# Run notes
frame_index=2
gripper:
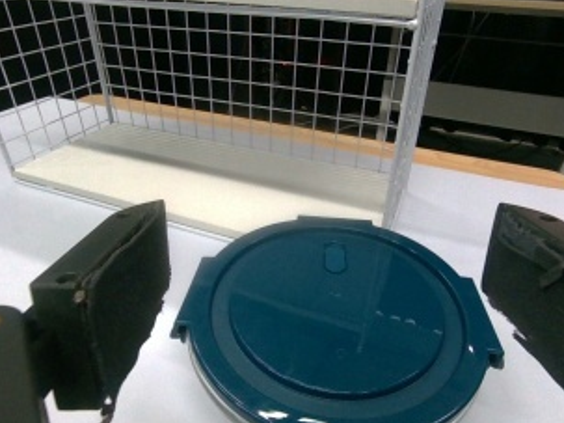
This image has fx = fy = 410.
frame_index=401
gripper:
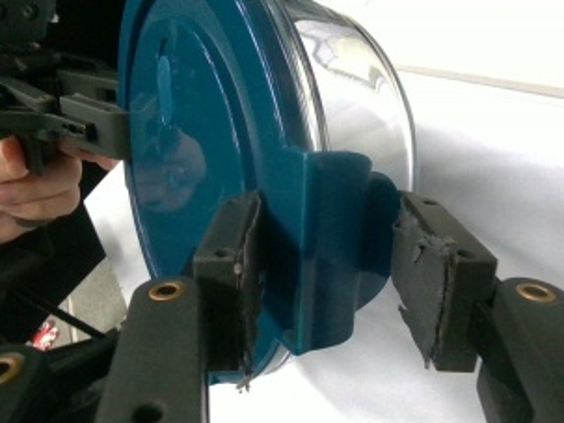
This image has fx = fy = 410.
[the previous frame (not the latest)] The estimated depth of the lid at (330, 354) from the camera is 18 cm.
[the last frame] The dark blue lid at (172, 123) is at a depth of 16 cm.
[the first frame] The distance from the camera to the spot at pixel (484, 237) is 37 cm.
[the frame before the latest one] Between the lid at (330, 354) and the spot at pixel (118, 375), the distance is 12 cm.
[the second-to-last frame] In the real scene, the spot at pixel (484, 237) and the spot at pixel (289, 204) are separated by 18 cm, point to point.
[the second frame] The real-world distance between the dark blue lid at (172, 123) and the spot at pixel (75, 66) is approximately 14 cm.
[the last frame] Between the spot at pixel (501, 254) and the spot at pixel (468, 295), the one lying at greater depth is the spot at pixel (501, 254).
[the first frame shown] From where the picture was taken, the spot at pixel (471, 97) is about 161 cm away.
